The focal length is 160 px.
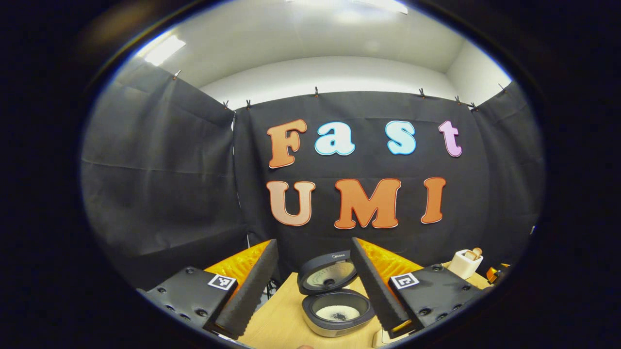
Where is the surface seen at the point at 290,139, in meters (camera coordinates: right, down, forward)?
(-0.123, -0.241, 0.901)

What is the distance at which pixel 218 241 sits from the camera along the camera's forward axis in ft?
2.153

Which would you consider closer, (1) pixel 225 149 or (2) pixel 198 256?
(2) pixel 198 256

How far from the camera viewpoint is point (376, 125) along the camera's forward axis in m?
0.795

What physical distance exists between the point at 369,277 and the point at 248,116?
1211mm

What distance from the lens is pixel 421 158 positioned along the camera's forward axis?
2.322ft

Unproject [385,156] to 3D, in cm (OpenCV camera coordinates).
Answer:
(40.4, -10.9, 75.9)

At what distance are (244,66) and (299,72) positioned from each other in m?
0.822

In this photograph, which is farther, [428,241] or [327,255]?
[428,241]

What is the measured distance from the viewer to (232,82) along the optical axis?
1.191 metres

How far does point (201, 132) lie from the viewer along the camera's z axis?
0.699 m

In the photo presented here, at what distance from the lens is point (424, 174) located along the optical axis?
695 mm

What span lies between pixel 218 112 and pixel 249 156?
434mm

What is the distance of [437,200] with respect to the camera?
65.3 cm

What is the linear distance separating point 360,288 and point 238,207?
924 millimetres

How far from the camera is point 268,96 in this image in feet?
3.427

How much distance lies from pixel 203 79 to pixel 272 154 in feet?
5.797

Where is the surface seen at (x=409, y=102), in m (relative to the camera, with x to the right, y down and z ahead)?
(0.650, -0.539, 0.760)

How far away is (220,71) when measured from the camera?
48.85 inches

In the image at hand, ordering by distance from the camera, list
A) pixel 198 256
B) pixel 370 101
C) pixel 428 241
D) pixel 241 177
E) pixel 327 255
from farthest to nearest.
pixel 241 177
pixel 370 101
pixel 428 241
pixel 198 256
pixel 327 255

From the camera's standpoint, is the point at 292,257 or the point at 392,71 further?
the point at 392,71

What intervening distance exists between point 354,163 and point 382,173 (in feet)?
0.543

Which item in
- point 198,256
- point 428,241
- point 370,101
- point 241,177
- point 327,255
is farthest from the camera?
point 241,177
